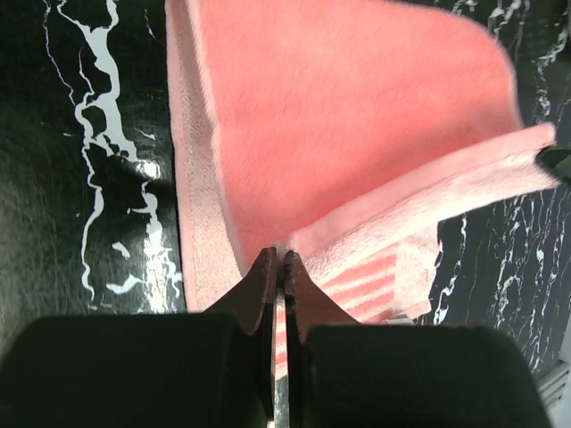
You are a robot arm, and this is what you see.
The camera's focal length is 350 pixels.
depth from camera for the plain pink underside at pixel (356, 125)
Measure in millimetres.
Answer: Approximately 224 millimetres.
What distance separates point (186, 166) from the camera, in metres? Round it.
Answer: 0.19 metres from the camera.
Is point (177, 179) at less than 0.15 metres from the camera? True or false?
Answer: False
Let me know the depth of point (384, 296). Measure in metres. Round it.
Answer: About 0.31 metres from the camera.
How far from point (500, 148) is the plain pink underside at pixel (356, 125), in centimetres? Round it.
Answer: Roughly 10 centimetres.
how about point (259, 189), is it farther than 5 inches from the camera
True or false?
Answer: True
